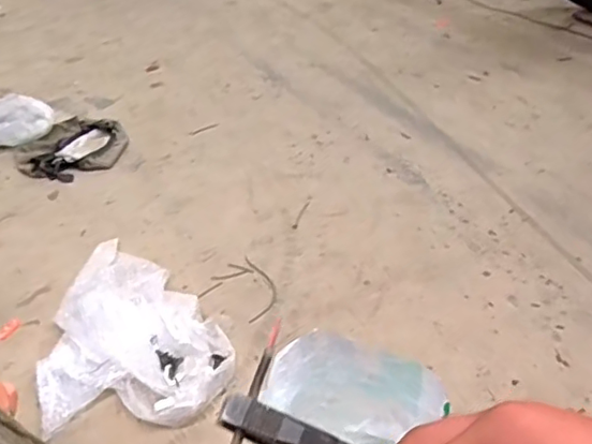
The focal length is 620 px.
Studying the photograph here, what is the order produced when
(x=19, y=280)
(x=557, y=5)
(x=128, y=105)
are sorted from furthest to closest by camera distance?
(x=557, y=5), (x=128, y=105), (x=19, y=280)

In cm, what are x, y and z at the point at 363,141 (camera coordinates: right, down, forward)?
(18.4, -22.2, 168.6)

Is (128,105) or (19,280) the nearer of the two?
(19,280)

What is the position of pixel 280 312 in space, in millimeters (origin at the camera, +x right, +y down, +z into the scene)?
(-31, 180, 1223)

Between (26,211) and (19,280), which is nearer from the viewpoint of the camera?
(19,280)

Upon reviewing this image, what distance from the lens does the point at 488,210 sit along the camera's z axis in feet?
4.59

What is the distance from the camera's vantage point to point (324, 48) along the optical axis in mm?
2242

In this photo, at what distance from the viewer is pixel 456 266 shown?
127.0cm

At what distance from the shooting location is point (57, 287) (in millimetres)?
1363

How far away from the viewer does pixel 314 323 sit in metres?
1.18

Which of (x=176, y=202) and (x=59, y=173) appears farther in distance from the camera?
(x=59, y=173)

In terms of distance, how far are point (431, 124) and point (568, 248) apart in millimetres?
586

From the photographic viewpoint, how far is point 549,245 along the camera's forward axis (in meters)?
1.29

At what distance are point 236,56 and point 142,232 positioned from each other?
1020 millimetres

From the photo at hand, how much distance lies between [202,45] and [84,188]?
2.911ft

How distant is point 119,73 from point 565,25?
158.4 cm

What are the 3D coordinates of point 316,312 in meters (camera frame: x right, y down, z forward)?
(0.041, 0.178, 1.206)

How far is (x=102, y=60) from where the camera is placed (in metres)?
2.32

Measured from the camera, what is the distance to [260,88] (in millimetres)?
2016

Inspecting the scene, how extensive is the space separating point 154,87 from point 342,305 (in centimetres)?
121.8

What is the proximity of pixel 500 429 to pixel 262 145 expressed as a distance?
60.79 inches

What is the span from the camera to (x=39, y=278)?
4.600 ft

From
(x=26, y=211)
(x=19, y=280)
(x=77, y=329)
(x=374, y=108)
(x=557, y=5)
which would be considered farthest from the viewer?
(x=557, y=5)
